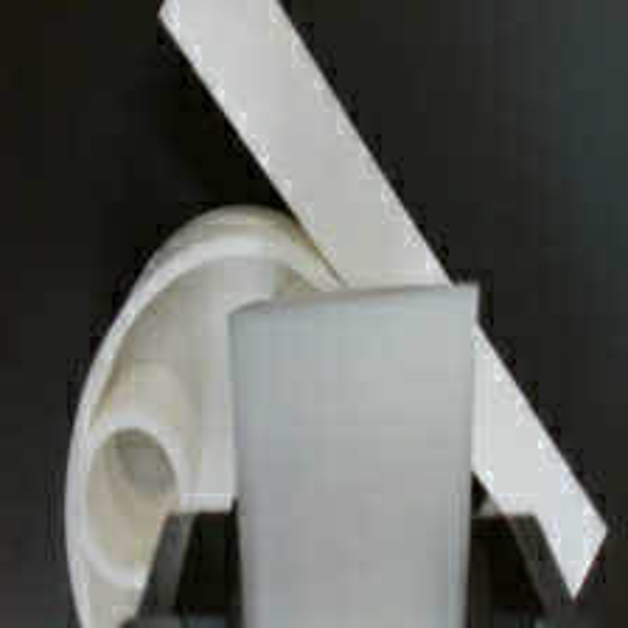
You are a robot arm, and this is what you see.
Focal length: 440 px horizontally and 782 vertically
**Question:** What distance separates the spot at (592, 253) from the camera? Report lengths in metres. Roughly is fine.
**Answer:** 0.17m or so.

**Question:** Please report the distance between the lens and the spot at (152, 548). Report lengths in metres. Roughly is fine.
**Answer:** Depth: 0.14m.

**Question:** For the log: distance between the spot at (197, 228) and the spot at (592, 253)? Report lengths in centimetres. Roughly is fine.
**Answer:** Straight line: 15cm.

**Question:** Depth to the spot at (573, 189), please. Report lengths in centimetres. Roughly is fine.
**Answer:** Around 16cm.

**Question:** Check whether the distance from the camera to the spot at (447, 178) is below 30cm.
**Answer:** yes

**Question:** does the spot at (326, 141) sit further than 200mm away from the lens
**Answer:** no

